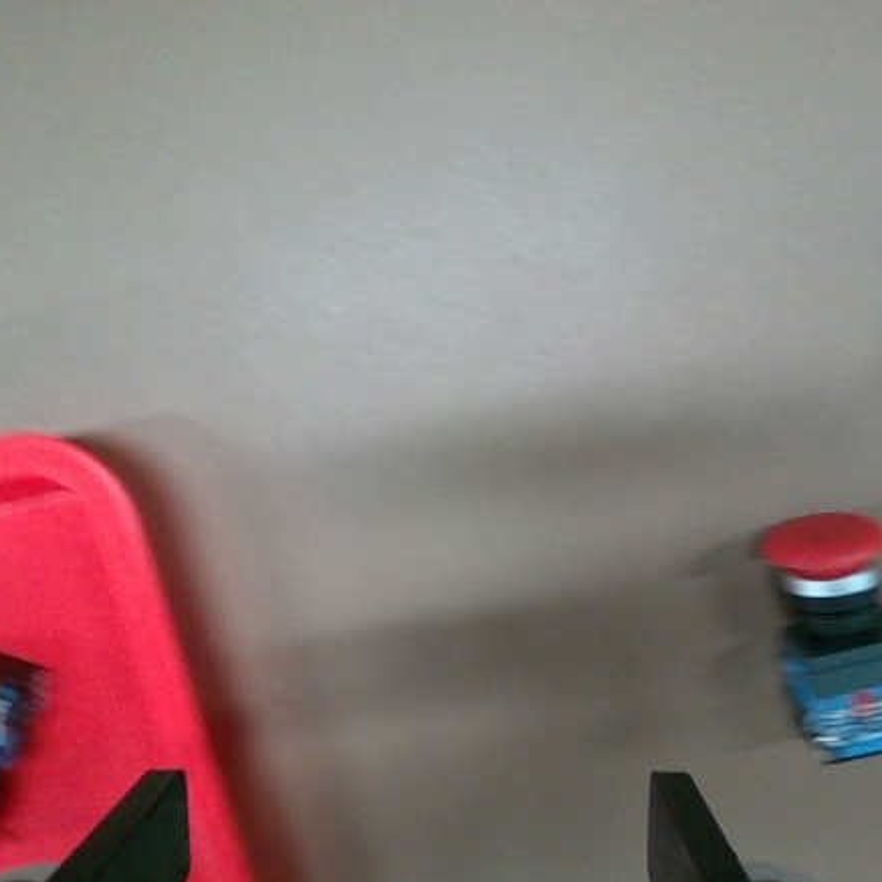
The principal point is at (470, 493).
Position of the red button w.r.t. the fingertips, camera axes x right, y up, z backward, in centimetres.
(13.0, 4.4, -10.0)
